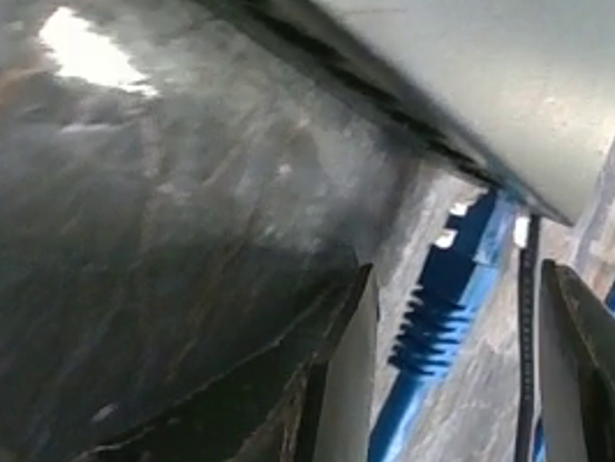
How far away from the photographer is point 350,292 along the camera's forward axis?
0.130m

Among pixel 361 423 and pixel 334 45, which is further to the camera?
pixel 361 423

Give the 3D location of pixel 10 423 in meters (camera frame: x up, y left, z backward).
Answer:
(-0.020, 0.030, -0.101)

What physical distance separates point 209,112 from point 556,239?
0.165 metres

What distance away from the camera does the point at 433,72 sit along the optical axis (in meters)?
0.089

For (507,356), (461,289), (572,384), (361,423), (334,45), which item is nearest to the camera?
(334,45)

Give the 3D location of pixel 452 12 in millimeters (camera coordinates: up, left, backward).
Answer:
(21, -14, -87)

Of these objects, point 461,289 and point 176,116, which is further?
point 461,289

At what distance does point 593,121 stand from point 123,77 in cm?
8.0

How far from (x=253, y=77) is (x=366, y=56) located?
0.031 meters

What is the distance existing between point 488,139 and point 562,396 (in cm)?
3.2

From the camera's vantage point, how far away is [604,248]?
0.309m

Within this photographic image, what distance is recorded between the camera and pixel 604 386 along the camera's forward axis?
0.092 meters

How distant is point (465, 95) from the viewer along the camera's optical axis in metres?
0.098

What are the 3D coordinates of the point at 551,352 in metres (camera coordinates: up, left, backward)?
(-0.017, -0.034, -0.123)

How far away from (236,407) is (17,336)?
0.076 ft

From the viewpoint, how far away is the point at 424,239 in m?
0.171

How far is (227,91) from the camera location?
10.7 cm

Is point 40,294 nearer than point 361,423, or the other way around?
point 40,294

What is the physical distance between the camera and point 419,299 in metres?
0.153

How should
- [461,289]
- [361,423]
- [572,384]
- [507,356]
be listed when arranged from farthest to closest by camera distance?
[507,356] > [461,289] > [361,423] > [572,384]

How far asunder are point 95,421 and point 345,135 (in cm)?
5.0

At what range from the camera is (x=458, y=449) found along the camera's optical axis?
0.252 meters
